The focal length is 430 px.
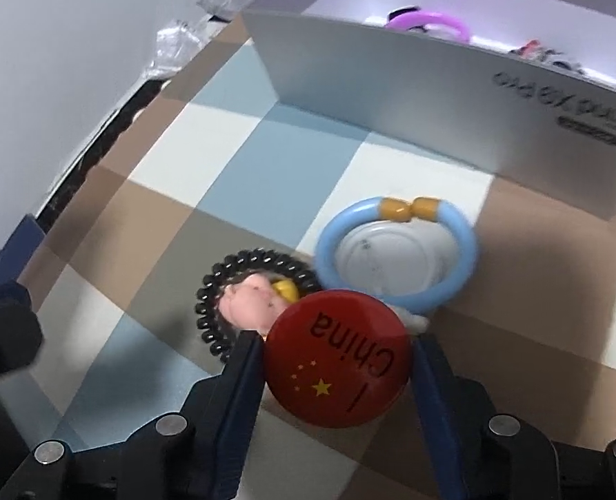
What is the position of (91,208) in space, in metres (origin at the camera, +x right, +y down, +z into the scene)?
(-0.134, -0.024, 0.237)

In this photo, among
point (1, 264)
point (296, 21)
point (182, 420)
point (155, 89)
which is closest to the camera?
point (182, 420)

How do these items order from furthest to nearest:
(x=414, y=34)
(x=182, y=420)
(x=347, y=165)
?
(x=347, y=165) → (x=414, y=34) → (x=182, y=420)

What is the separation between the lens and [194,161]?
8.91 inches

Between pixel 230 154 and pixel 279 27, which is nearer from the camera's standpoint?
pixel 279 27

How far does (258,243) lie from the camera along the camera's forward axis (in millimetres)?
186

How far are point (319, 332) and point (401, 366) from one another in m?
0.024

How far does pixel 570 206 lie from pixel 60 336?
0.821 ft

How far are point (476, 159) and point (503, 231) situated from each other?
0.034m

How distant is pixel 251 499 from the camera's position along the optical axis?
0.430 feet

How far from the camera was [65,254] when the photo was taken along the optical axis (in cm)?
22.5

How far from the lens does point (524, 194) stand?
15.7 cm

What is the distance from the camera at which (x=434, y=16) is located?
0.677 ft

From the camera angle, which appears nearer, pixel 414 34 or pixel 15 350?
pixel 15 350

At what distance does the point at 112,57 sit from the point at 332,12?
0.893 m

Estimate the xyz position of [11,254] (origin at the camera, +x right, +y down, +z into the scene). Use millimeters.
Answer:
(-648, 16, 763)

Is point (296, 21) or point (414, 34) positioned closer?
point (414, 34)

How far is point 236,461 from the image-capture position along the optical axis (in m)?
0.078

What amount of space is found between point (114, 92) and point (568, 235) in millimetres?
1062

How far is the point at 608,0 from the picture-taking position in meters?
0.136

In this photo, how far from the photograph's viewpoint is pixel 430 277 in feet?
0.493

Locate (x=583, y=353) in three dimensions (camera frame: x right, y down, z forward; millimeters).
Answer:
(93, 37, 120)

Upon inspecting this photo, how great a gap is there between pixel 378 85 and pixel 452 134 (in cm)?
3.7
